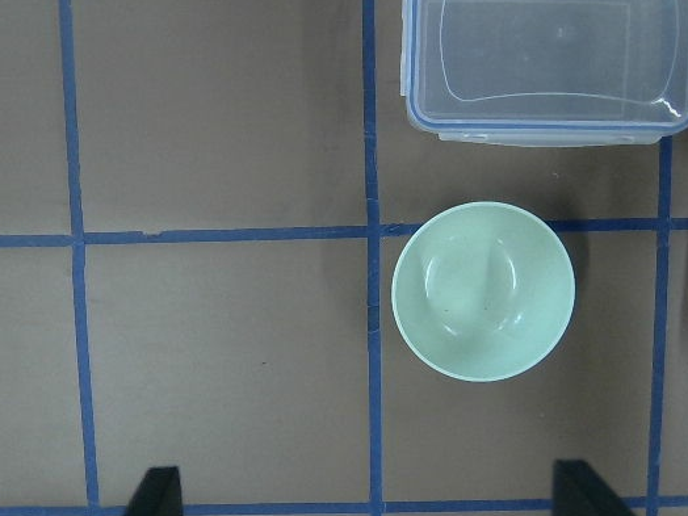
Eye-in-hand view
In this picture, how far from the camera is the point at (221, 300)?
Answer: roughly 50.6 cm
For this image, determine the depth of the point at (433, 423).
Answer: roughly 52.2 cm
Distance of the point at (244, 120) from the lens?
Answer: roughly 49.2 cm
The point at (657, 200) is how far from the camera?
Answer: roughly 50.7 cm
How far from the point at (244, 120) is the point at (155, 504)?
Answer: roughly 40.4 cm
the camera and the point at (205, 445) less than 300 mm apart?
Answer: no
